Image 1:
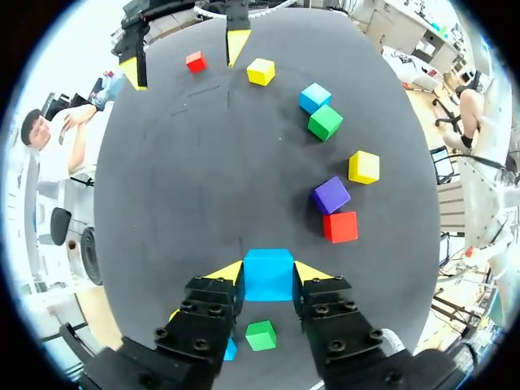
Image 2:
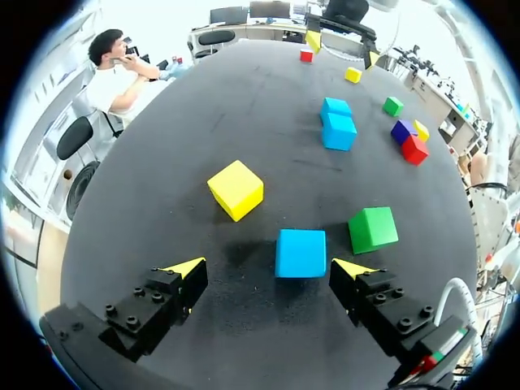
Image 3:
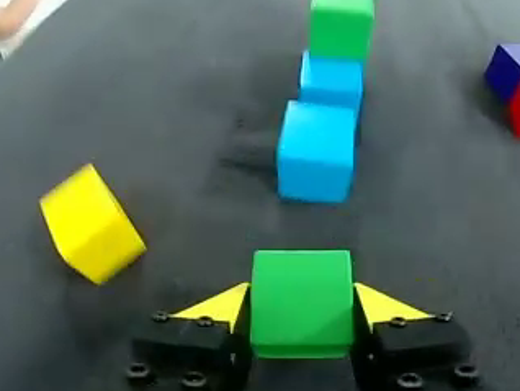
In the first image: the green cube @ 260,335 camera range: 6.2 inches
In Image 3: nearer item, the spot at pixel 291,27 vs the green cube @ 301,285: the green cube @ 301,285
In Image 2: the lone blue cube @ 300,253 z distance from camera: 3.9 inches
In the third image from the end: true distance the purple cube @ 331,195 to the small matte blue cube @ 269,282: 4.4 inches
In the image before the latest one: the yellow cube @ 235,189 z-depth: 4.6 inches
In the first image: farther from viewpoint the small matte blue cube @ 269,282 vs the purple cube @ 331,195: the purple cube
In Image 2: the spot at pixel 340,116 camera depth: 6.5 inches
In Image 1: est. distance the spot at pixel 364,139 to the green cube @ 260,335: 11.5 inches
